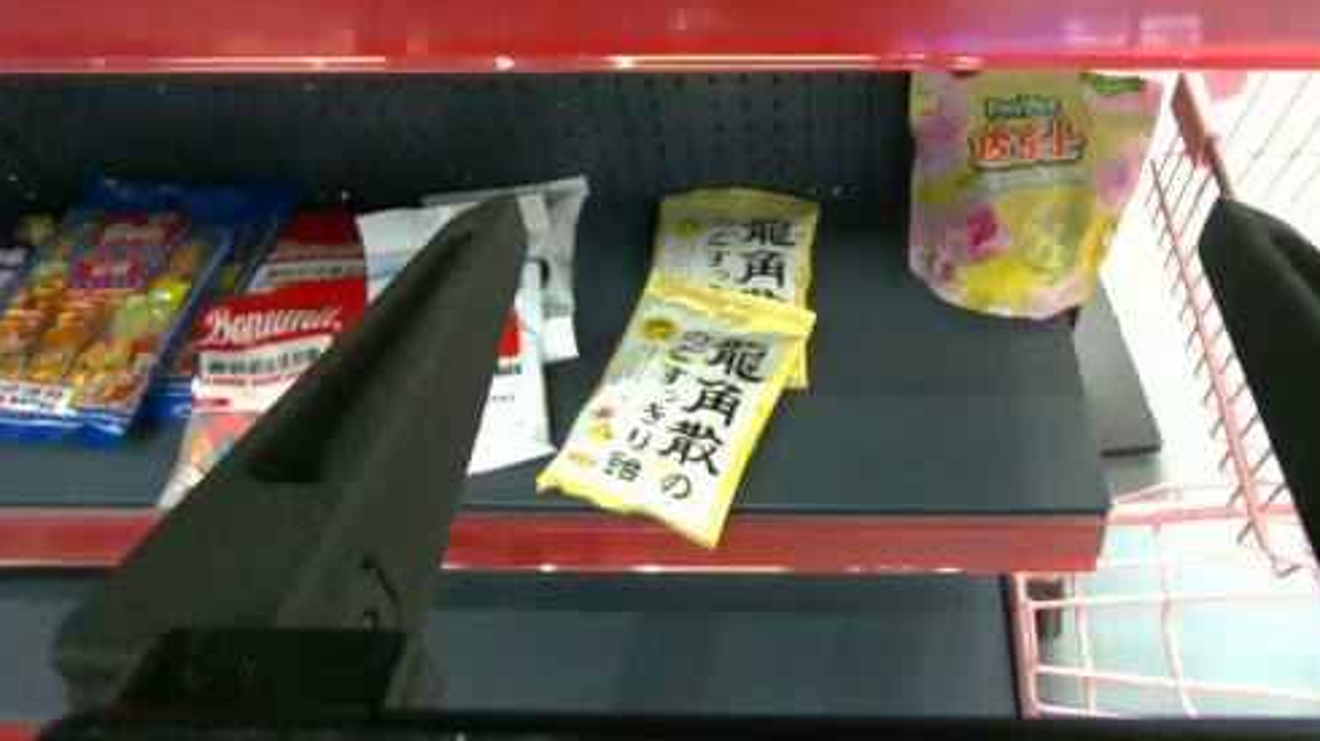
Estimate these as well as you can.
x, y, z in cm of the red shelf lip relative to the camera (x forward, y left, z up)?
(28.1, -4.4, 8.1)
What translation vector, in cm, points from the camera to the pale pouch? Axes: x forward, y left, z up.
(61.3, 8.0, -10.8)
